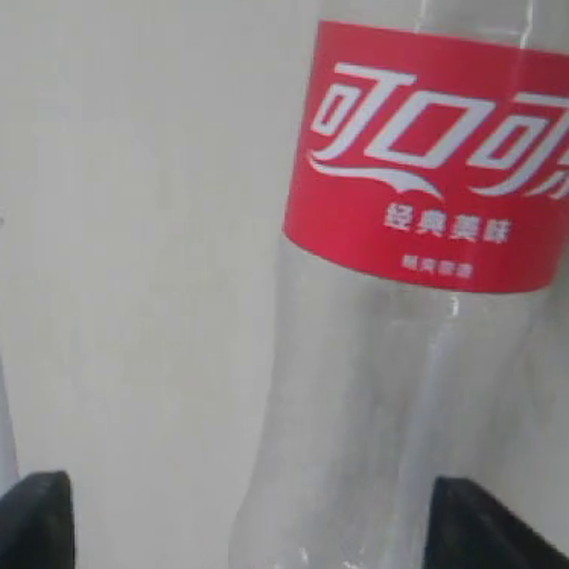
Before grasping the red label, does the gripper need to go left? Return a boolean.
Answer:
False
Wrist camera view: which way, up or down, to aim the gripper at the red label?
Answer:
Up.
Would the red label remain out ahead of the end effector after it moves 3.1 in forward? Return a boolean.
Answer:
False
